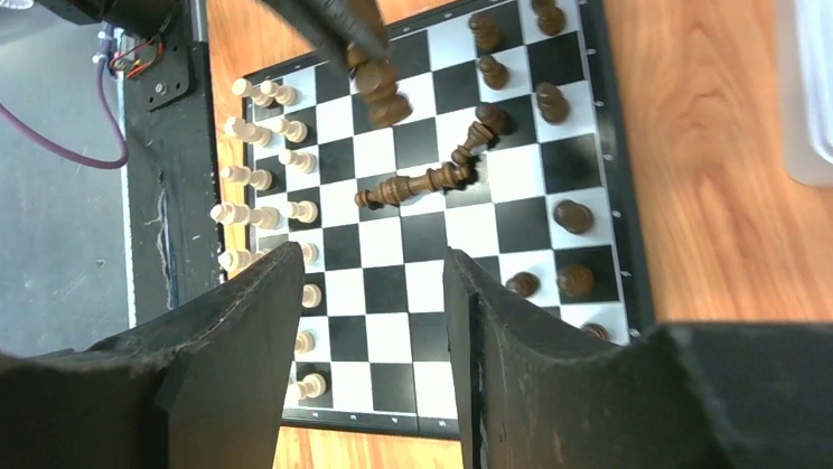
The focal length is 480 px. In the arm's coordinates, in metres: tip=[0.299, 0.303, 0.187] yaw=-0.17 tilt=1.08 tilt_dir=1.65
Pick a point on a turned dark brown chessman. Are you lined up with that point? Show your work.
Turned dark brown chessman: at (571, 214)
Spot straight below the gripper: (503, 262)
Offset right in the picture: about 0.046 m
Offset up in the picture: about 0.024 m
Picture right, in the arm's axes = (cos(yaw), sin(yaw)) = (cos(-0.17), sin(-0.17)) = (0.986, -0.169)
Picture up, in the arm's axes = (-sin(yaw), cos(yaw)) = (0.169, 0.986)
Move = offset right * picture right + offset up * picture up = 0.046 * (0.986, -0.169) + 0.024 * (0.169, 0.986) = (0.049, 0.016) m
Target = tip + move = (0.299, 0.303) + (0.049, 0.016) = (0.348, 0.319) m
Length of the move = sqrt(0.049^2 + 0.016^2) = 0.052 m
Lined up (within 0.02 m)? 0.052 >= 0.02, so no
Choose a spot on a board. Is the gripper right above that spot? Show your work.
Board: at (551, 163)
Spot straight below the gripper: (503, 262)
Offset right in the picture: about 0.035 m
Offset up in the picture: about 0.056 m
Picture right, in the arm's axes = (cos(yaw), sin(yaw)) = (cos(-0.17), sin(-0.17)) = (0.986, -0.169)
Picture up, in the arm's axes = (-sin(yaw), cos(yaw)) = (0.169, 0.986)
Move = offset right * picture right + offset up * picture up = 0.035 * (0.986, -0.169) + 0.056 * (0.169, 0.986) = (0.044, 0.049) m
Target = tip + move = (0.299, 0.303) + (0.044, 0.049) = (0.343, 0.352) m
Length of the move = sqrt(0.044^2 + 0.049^2) = 0.066 m
Lined up (within 0.02 m)? 0.066 >= 0.02, so no
